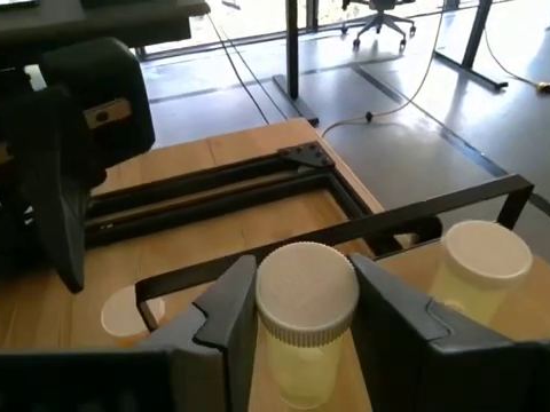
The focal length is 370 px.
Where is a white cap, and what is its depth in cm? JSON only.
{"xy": [305, 276], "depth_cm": 9.2}
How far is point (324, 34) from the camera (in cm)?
357.3
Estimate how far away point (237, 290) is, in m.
0.081
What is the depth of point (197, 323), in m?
0.066
